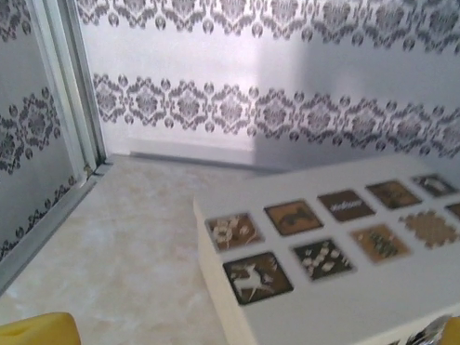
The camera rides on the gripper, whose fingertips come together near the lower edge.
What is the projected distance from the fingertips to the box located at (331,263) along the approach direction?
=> 14.8 centimetres
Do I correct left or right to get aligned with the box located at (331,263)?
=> right
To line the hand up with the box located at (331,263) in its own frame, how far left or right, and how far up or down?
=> 5.2 centimetres to the right, 8.4 centimetres down
